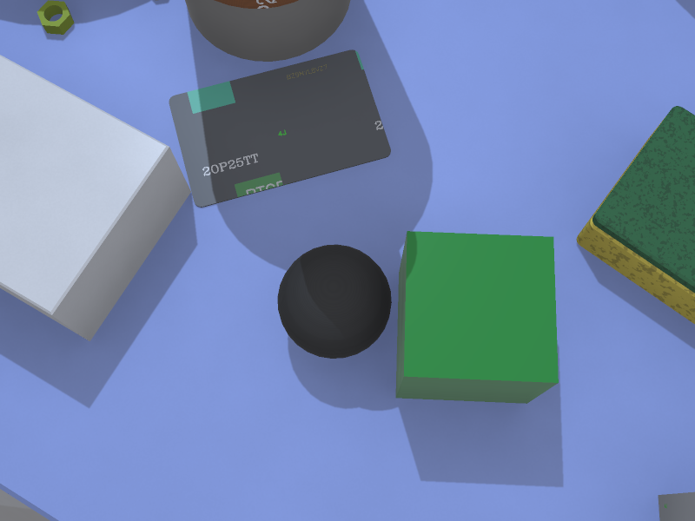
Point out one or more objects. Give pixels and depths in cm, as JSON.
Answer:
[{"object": "ball", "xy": [334, 301], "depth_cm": 29.2}, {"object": "card", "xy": [278, 128], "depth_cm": 35.8}]

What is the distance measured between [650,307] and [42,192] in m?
0.238

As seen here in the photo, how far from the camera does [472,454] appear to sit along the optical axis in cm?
31.8

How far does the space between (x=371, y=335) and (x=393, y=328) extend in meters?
0.032

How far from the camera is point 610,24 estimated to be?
37.3cm

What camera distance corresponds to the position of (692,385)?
0.325 meters

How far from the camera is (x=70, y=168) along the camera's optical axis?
304 millimetres

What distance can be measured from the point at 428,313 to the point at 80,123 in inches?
5.78

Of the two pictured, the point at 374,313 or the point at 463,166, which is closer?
the point at 374,313

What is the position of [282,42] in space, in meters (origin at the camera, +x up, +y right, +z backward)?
(0.093, -0.028, -0.356)

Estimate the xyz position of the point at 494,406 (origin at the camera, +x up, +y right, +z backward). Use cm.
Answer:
(-5.7, 5.7, -32.3)

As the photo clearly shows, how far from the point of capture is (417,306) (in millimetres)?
282

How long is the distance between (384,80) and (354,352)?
12.9cm

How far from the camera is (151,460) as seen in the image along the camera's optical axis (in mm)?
317

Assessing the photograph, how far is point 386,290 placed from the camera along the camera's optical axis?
0.305 m

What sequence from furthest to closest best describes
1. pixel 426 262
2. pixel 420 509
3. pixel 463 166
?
pixel 463 166 > pixel 420 509 > pixel 426 262

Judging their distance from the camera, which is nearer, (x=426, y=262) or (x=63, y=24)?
(x=426, y=262)

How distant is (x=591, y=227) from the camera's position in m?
0.322
